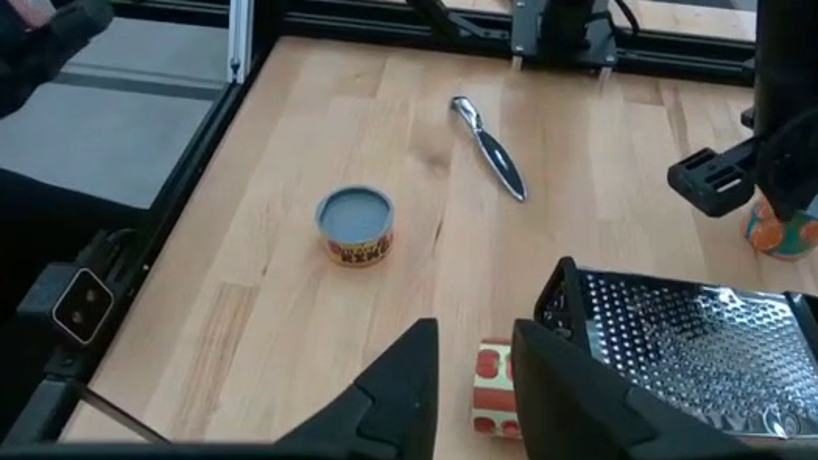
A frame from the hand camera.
How much left-right adjustment before the fingers are lined up with the can near column 784, row 240?
Right 29.6 cm.

From the fingertips, how far forward (along the gripper axis) is the can near column 784, row 240?
31.7 cm.

